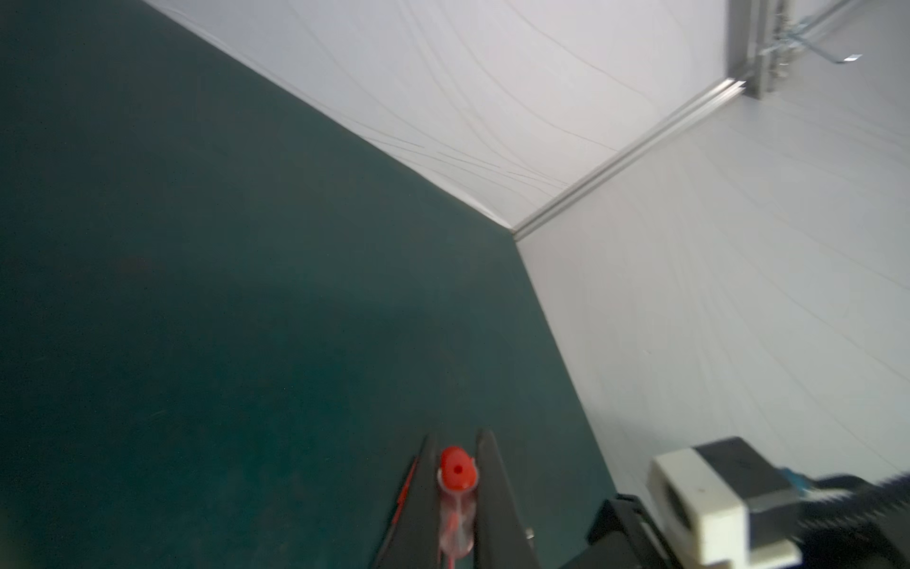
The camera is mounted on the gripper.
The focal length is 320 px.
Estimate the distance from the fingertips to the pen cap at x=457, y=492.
Approx. 22 mm

